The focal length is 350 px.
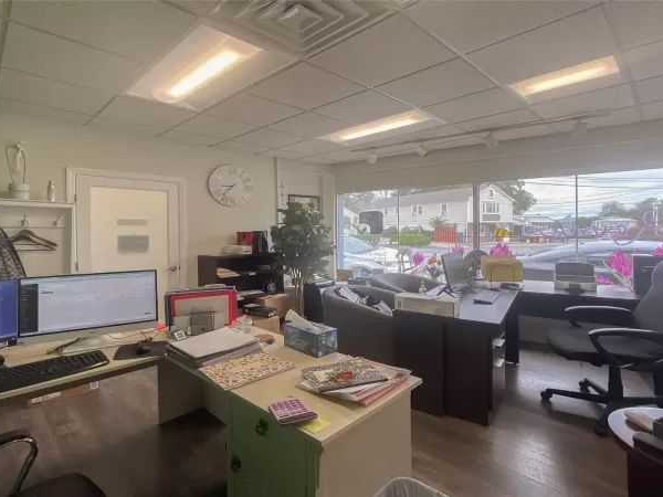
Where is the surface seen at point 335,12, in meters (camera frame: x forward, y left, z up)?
(1.77, -0.02, 1.20)

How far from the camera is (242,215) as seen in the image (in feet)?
16.2

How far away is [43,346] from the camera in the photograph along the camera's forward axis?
6.31 ft

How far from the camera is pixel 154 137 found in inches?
158

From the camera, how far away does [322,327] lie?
1.89 m

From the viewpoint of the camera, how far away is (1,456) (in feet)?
7.13

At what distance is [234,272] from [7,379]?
307 centimetres

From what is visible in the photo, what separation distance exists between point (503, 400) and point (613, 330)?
0.99 m

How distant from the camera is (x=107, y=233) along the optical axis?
3.73 m

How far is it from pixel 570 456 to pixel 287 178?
4665mm

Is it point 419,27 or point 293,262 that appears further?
point 293,262

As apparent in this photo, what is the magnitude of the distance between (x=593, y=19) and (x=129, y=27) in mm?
2486

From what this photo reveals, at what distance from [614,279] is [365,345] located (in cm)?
308

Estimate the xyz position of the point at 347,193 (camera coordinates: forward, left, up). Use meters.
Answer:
(6.26, -0.27, 0.98)

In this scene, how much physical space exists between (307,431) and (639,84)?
349cm

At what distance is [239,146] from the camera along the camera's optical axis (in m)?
4.51

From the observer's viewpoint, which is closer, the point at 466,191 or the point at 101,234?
the point at 101,234

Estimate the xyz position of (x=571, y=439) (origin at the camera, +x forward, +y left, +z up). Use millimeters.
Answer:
(2383, -1603, -1277)

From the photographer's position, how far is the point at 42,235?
3239 mm

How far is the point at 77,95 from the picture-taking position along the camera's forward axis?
107 inches

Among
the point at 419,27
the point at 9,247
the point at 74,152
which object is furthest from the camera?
the point at 74,152

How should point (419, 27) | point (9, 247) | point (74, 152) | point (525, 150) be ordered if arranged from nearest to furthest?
point (419, 27)
point (9, 247)
point (74, 152)
point (525, 150)

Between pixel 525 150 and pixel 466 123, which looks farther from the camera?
pixel 525 150
